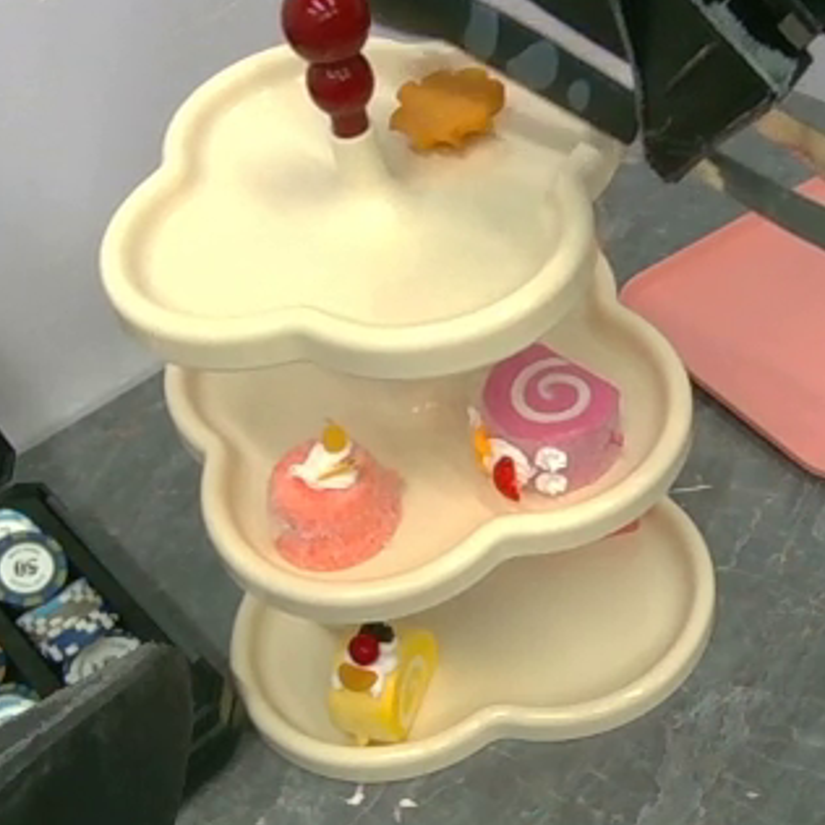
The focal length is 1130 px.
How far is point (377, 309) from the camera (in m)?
0.383
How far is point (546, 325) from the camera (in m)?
0.375
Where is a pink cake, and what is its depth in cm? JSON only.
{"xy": [549, 419], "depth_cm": 45.4}
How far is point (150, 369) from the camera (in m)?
0.751
